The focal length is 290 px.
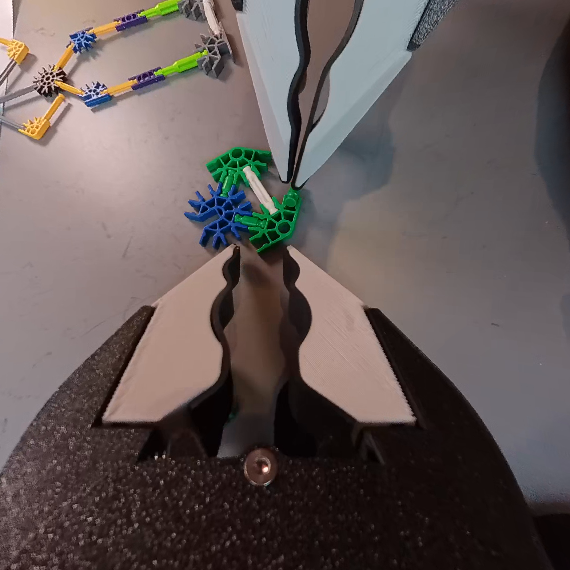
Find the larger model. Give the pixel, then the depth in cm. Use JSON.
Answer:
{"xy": [98, 60], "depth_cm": 19.4}

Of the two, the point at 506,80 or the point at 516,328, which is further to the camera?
the point at 506,80

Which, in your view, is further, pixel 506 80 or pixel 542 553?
pixel 506 80

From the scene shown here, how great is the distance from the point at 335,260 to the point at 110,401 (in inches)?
4.63

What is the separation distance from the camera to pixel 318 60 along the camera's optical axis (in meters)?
0.182

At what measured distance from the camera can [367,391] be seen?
72 millimetres

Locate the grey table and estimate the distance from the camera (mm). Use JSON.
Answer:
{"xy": [446, 271], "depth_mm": 150}

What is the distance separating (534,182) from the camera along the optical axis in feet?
0.514

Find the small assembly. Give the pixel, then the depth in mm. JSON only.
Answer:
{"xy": [242, 202], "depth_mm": 163}

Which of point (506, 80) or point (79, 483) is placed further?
point (506, 80)

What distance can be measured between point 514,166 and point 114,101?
0.241m

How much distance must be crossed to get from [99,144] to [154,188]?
5.3cm

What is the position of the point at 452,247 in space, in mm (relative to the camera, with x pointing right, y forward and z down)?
(82, 152, -18)

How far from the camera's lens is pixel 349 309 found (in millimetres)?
98

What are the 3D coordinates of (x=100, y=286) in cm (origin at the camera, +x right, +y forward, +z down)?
(-10.5, 15.8, 0.1)

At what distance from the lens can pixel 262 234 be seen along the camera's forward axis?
0.502 ft

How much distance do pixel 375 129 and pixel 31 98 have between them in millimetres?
233

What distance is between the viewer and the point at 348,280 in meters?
0.151

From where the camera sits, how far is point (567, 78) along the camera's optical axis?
168 millimetres

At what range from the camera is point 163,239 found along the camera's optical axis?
162mm
